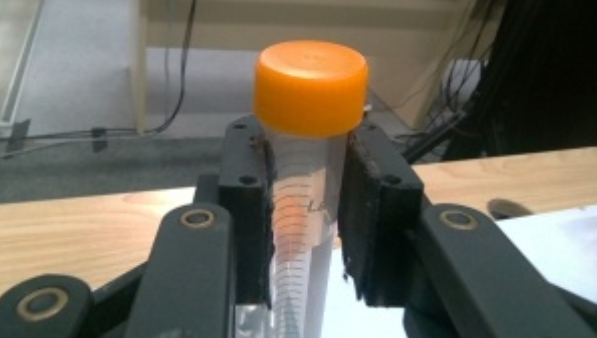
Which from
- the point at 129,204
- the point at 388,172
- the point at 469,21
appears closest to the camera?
the point at 388,172

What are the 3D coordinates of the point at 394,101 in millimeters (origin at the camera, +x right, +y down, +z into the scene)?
(430, -307, 2014)

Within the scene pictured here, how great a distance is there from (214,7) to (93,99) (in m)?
0.673

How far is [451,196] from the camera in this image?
0.427 meters

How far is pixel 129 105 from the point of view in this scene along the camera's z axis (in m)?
1.669

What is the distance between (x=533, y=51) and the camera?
4.359ft

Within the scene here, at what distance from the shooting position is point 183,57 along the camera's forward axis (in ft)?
4.674

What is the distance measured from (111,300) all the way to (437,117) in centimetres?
195.4

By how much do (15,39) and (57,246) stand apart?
2.156 metres

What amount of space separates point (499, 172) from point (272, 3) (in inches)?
43.77

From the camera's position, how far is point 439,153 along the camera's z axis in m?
1.669

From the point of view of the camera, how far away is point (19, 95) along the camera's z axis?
1568 millimetres

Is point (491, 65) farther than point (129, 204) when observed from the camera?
Yes

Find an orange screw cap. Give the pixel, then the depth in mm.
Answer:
(308, 89), 84 mm

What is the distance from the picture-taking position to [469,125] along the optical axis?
58.26 inches

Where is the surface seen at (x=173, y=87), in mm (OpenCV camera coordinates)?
(-451, -295, 1528)

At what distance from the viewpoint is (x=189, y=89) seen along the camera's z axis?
1.874m

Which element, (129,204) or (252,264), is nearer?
(252,264)
